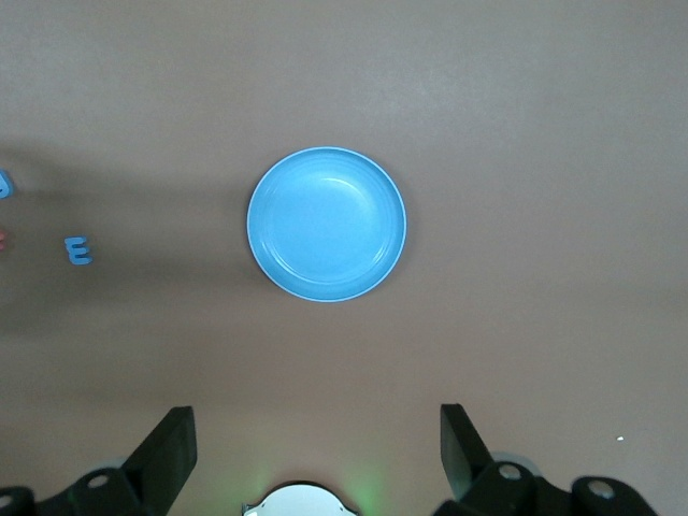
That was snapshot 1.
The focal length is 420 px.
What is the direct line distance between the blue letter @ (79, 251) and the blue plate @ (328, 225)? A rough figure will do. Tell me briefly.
Close to 326 millimetres.
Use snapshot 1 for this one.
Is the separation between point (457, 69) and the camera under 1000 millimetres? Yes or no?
Yes.
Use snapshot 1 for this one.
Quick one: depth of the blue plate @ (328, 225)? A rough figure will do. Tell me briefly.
Looks like 534 millimetres.
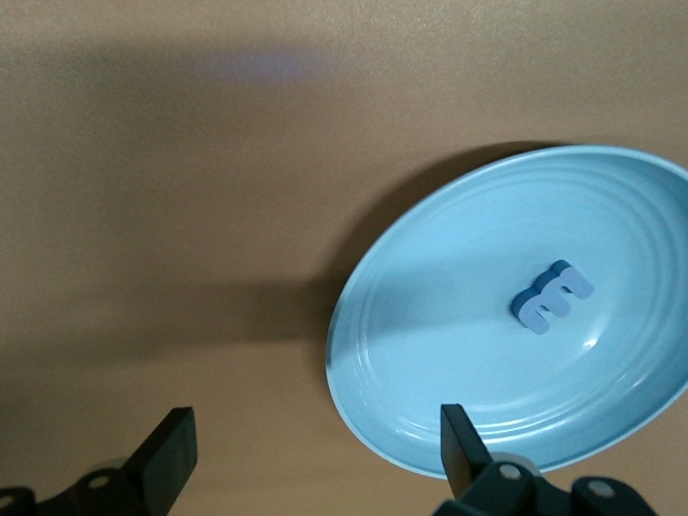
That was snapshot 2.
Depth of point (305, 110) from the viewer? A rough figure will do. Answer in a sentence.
I'd say 164 millimetres.
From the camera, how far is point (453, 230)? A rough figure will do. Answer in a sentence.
Point (453, 230) sits about 188 millimetres away.
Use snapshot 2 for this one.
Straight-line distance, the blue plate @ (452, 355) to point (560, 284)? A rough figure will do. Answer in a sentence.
The distance is about 65 millimetres.
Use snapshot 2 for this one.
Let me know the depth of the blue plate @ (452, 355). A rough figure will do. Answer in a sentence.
It's roughly 222 millimetres from the lens.
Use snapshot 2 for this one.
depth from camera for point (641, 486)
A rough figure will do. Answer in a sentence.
I'd say 300 millimetres.
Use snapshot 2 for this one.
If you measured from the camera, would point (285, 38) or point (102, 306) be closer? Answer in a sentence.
Point (285, 38) is closest.
